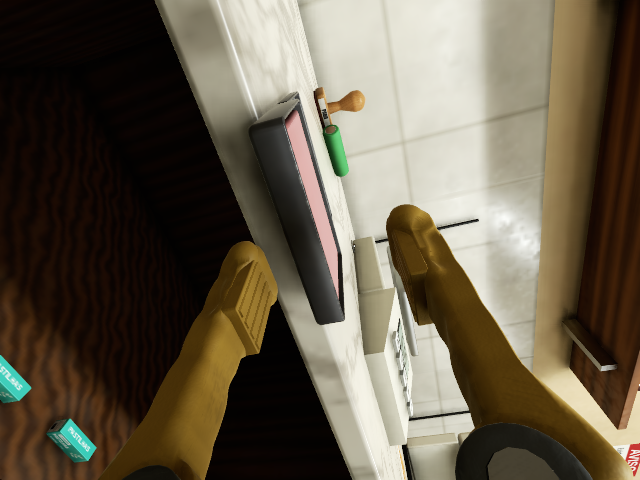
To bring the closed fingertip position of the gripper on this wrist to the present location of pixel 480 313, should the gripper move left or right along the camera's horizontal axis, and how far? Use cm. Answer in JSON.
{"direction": "right", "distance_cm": 3.4}

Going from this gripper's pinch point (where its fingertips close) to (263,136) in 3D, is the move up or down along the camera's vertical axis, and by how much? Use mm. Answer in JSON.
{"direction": "up", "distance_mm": 48}

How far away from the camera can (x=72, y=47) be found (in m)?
0.500

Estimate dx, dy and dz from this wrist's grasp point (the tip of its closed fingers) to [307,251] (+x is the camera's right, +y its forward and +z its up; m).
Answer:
(-0.010, 0.019, 0.001)

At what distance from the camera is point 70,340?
1.673 ft

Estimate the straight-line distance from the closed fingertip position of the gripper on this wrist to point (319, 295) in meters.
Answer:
0.039

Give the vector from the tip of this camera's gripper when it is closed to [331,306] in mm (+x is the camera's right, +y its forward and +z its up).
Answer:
(2, 35, -28)

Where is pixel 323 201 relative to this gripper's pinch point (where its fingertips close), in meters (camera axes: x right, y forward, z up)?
(-0.001, 0.082, 0.032)

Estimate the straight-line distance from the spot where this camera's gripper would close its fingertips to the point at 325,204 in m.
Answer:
0.089

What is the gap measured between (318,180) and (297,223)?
0.233 ft

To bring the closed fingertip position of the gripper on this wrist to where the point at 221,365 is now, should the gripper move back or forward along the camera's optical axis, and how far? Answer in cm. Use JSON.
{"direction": "back", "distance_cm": 3.9}

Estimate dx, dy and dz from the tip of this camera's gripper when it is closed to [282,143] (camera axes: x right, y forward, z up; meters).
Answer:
(-0.019, -0.005, 0.045)

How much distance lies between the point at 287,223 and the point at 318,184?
0.072 meters

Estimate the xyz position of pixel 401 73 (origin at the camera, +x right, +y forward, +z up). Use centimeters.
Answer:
(16.3, 65.0, 33.3)

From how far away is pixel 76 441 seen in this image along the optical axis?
0.462 meters

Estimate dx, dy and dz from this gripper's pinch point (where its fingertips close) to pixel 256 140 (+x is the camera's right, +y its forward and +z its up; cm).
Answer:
(-2.9, -0.5, 4.7)

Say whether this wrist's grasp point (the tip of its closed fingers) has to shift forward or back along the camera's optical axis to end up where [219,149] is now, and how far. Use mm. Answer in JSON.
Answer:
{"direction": "forward", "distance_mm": 31}

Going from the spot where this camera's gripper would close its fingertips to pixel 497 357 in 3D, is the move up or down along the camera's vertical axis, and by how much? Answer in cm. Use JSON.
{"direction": "down", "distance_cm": 1.7}

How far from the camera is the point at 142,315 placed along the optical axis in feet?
2.200

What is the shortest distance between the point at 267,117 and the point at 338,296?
10.3 centimetres
